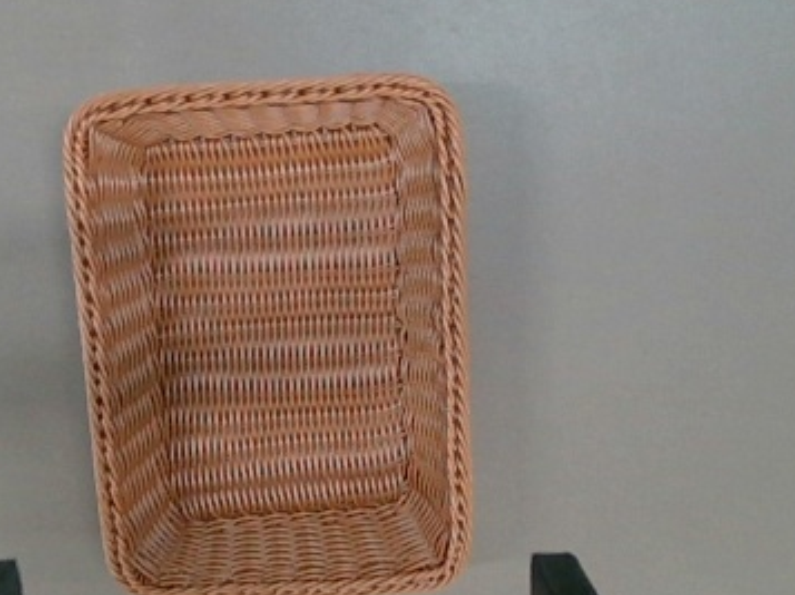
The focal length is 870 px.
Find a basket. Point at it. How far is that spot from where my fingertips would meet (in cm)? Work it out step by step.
Where the fingertips would meet: pixel (278, 571), depth: about 16.4 cm
Basket: pixel (268, 230), depth: about 58.5 cm
Forward = object depth - fingertip depth = 58.5 - 16.4 = 42.1 cm
Right of the fingertips: about -3.4 cm
Down from the fingertips: about -7.8 cm
Total distance = sqrt(forward^2 + right^2 + down^2) = sqrt(42.1^2 + (-3.4)^2 + (-7.8)^2) = 43.0 cm
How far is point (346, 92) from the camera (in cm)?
51.6
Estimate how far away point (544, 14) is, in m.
0.56
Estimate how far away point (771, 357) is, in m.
0.60
